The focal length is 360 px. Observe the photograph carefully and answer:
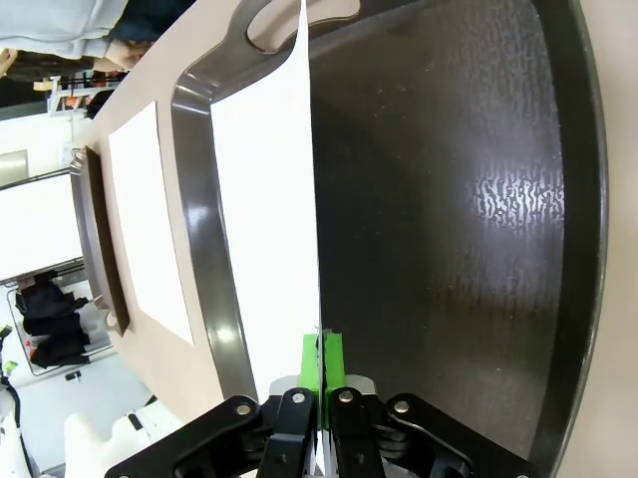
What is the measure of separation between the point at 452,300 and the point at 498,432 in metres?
0.077

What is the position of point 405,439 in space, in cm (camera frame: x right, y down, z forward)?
(2.3, 5.2, 8.7)

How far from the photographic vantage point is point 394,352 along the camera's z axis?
0.195 metres

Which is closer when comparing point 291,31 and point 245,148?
point 291,31

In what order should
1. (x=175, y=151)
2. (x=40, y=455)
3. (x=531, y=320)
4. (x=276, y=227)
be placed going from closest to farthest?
(x=531, y=320), (x=276, y=227), (x=175, y=151), (x=40, y=455)

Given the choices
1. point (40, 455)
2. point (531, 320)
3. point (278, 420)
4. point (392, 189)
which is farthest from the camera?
point (40, 455)

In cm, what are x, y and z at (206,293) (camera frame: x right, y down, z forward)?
(-9.8, 3.7, 30.2)

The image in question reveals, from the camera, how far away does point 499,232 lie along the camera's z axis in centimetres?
14.0

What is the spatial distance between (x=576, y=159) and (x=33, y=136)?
4639mm

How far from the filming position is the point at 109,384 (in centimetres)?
382.4

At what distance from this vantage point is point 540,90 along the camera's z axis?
4.43 inches

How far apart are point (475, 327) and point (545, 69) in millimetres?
119

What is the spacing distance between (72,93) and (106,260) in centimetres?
263.2

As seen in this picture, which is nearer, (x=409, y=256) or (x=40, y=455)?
(x=409, y=256)

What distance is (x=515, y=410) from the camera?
14.5 centimetres

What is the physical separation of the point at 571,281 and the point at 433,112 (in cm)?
9.4

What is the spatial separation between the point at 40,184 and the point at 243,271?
4.134 metres

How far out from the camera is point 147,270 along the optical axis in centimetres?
48.7

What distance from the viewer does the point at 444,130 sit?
0.482ft

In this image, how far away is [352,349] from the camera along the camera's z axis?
219 mm

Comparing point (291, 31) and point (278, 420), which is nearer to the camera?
point (278, 420)

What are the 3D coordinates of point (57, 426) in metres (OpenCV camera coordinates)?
(-3.374, 2.267, 3.335)

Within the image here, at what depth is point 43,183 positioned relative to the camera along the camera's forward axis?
306.3 cm
